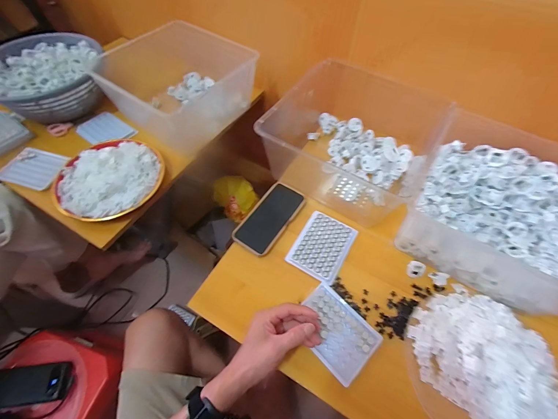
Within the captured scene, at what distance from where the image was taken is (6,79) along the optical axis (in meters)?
0.54

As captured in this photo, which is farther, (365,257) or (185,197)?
(185,197)

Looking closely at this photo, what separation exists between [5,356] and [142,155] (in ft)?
1.55

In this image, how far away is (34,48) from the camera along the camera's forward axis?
59.1 cm

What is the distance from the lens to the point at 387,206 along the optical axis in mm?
531

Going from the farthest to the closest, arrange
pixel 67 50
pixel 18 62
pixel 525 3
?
pixel 67 50 → pixel 18 62 → pixel 525 3

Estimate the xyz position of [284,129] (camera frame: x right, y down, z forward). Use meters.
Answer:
(0.014, -0.209, 0.696)

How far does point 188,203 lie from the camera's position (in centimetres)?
94.4

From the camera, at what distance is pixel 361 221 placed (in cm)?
53.3

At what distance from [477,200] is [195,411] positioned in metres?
0.59

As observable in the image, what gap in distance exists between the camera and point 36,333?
22.17 inches

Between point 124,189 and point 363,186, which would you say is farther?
point 363,186

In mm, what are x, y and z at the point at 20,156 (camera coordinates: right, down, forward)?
(-527, -107, 540)

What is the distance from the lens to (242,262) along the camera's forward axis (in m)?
0.50

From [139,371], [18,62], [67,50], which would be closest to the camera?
[139,371]

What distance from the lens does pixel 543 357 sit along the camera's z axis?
387 mm

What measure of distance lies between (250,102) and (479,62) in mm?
499

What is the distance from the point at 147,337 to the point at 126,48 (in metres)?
0.64

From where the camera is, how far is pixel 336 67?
603 millimetres

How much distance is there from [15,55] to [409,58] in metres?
0.83

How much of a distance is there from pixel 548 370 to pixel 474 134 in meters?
0.41

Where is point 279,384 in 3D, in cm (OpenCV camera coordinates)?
(0.0, 47.4, 71.8)

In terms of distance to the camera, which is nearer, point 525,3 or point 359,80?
point 525,3
